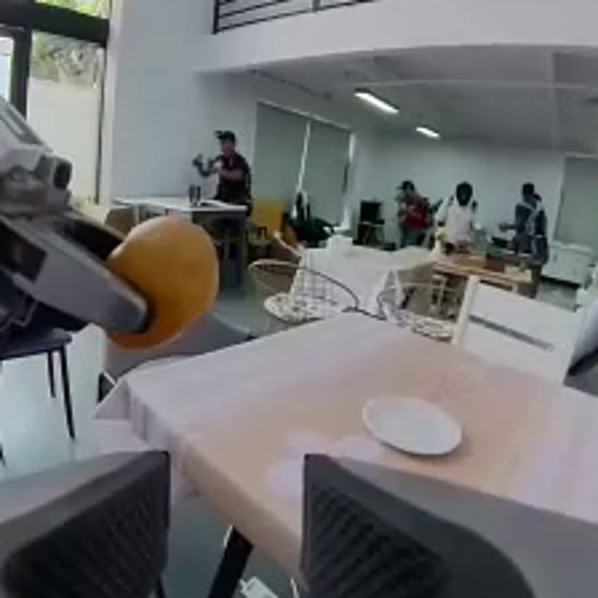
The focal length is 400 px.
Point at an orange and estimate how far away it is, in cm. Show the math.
Pixel: (169, 278)
Opposite edges: (162, 217), (162, 345)
Size in pixels = 345 - 217 = 128 px
True size ≈ 7.3 cm
Depth = focal length · true size / size in pixels = 400 · 7.3 / 128 = 22.8 cm
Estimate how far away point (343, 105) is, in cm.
669.1
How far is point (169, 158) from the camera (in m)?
4.811
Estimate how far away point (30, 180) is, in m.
0.230
